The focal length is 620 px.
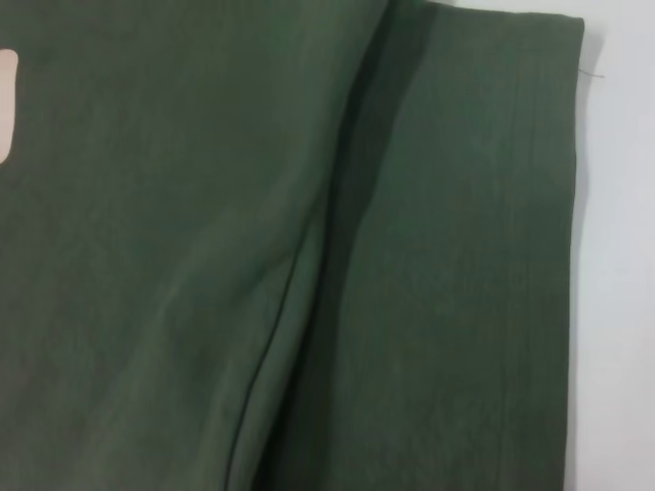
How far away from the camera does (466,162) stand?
0.219m

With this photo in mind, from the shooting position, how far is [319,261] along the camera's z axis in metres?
0.216

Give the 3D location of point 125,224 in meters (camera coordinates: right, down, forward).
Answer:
(-0.077, -0.008, 0.232)

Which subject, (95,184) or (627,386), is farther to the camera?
(95,184)

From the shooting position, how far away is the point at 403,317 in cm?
21.1

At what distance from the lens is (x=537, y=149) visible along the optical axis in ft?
0.710

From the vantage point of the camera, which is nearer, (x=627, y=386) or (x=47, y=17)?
(x=627, y=386)

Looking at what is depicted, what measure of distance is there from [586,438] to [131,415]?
0.149m

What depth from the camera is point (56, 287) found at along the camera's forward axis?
0.230 m

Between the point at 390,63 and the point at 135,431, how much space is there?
0.158 m

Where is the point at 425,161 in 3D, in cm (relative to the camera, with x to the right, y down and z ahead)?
(3.3, -3.1, 22.1)

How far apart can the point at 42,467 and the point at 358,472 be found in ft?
0.364

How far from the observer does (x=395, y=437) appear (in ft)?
0.665

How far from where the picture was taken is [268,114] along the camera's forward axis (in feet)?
0.766

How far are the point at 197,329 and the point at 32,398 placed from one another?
6.6cm

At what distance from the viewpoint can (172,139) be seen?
0.237 meters

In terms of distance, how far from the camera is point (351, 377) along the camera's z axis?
0.684 ft

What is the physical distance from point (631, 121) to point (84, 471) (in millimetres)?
223

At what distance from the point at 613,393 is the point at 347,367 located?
8.5 centimetres

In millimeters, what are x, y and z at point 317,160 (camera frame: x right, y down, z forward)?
(-6, -31, 220)

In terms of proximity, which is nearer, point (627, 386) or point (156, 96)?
point (627, 386)
